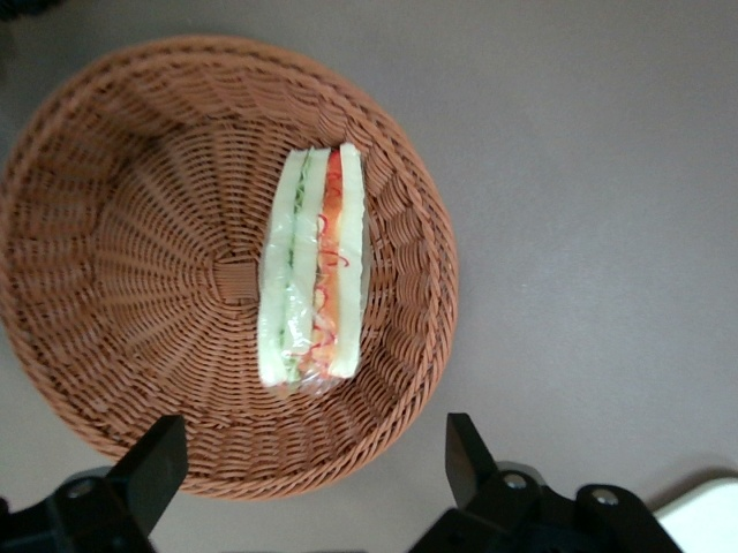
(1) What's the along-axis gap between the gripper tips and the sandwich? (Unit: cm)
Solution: 7.6
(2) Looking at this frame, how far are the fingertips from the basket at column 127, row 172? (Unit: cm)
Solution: 23.9
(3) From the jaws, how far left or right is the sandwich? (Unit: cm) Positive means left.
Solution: 1.7
